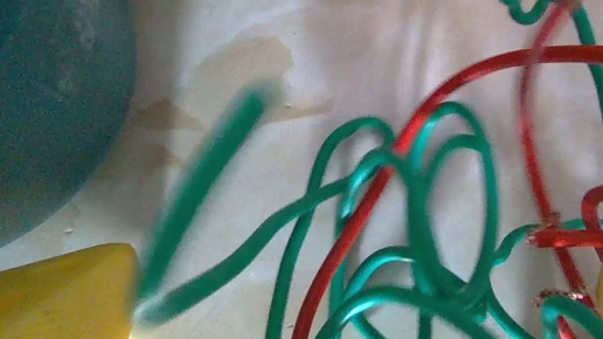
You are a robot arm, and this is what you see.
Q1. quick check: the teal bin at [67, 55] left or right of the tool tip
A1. Left, I think.

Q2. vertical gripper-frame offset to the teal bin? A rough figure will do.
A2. Looks like 0.05 metres up.

